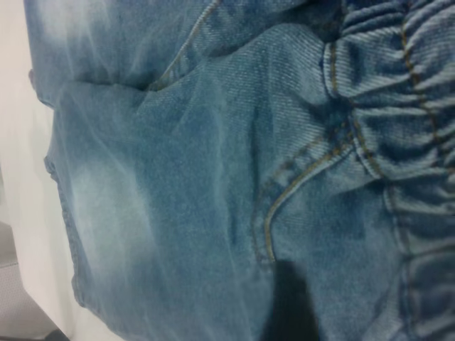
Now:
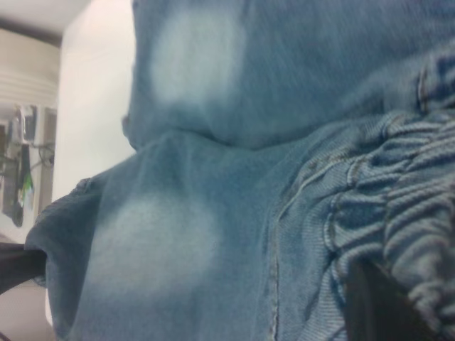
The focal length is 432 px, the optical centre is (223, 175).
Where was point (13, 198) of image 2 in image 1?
out of view
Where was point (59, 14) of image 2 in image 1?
out of view
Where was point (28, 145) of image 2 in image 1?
out of view
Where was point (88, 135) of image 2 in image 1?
[13, 96]
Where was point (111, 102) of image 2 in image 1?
[22, 54]
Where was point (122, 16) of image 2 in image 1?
out of view
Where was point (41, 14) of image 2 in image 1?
out of view
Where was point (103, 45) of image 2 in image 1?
out of view
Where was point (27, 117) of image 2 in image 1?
out of view
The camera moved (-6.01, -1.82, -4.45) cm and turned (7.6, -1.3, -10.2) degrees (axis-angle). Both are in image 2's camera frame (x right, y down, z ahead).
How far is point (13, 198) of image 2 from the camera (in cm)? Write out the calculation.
Match in image 1: out of view, so can't triangulate
Depth: about 197.6 cm
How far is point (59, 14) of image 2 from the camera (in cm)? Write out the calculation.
Match in image 1: out of view, so can't triangulate
Depth: about 92.2 cm
